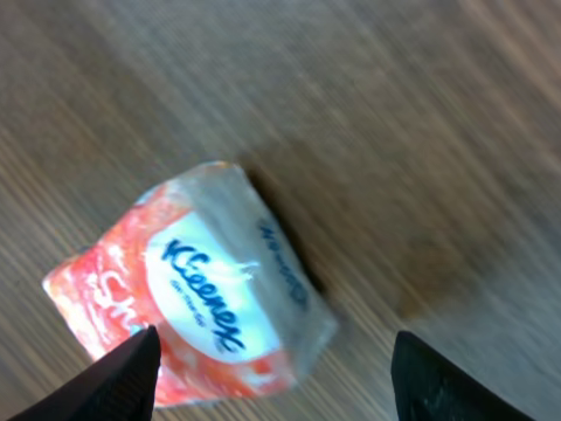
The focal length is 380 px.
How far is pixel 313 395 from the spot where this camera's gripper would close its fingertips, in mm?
42

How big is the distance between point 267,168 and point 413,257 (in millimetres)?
43

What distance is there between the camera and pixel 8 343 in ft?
0.623

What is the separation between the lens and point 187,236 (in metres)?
0.083

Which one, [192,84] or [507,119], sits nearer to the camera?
[507,119]

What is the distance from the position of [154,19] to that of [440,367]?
4.09 inches

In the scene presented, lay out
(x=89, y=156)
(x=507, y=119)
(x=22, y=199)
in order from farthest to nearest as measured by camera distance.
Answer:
1. (x=22, y=199)
2. (x=89, y=156)
3. (x=507, y=119)

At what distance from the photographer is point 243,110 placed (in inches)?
3.81

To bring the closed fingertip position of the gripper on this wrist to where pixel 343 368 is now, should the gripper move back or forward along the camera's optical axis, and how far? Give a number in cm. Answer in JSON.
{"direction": "forward", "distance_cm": 2.1}

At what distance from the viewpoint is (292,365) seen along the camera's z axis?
0.084 metres

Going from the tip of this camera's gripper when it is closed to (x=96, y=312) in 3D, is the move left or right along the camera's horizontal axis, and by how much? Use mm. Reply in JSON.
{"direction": "left", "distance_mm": 50}

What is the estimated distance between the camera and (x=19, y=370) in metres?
0.197

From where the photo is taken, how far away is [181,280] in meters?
0.086

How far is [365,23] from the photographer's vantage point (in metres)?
0.080

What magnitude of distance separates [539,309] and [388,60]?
0.067m

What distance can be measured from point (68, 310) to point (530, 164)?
125 mm

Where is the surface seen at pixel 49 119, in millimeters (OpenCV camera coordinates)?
(-76, -30, 122)

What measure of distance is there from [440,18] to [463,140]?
2.5cm

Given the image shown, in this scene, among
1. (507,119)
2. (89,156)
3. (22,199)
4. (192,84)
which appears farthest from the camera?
(22,199)

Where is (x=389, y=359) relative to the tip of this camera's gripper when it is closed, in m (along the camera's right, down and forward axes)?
(0.033, 0.008, 0.014)

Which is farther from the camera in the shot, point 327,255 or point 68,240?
point 68,240

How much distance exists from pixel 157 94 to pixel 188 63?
0.014 meters

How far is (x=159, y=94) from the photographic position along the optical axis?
4.10 inches

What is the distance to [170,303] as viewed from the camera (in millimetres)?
90

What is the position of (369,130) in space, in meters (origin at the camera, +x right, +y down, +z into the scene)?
(0.021, -0.018, 0.087)

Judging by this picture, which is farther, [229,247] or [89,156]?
[89,156]

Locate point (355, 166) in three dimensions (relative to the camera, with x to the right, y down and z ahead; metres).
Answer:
(0.018, -0.011, 0.092)
